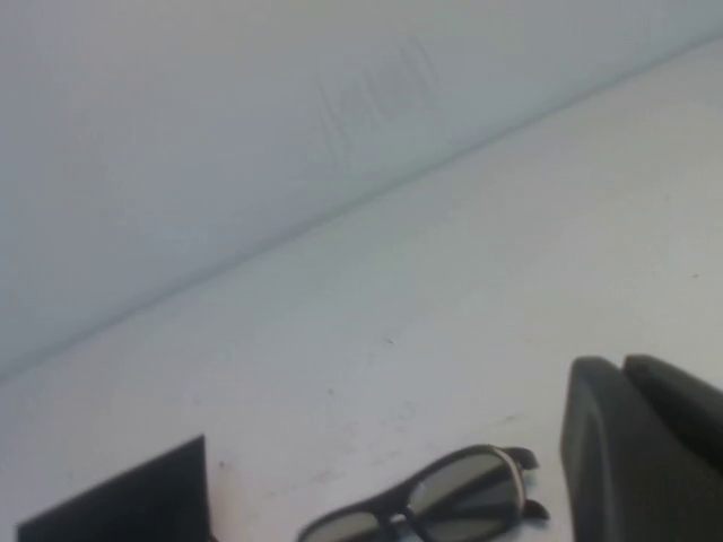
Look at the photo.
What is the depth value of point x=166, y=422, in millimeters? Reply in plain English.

From the lens, point x=166, y=422 is about 709 mm away.

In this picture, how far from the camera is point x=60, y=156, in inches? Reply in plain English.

The estimated depth of point x=60, y=156 from the camera is 32.9 in.

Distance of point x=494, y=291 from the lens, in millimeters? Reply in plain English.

The camera sees point x=494, y=291 at a depth of 581 mm.

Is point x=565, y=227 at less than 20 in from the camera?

no

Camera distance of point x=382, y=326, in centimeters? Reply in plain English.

Relative to the camera, point x=382, y=326 sits at a depth of 63.2 cm.

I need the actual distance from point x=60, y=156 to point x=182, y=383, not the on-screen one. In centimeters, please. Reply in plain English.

Point x=182, y=383 lies at a distance from point x=60, y=156 of about 31.8 cm.

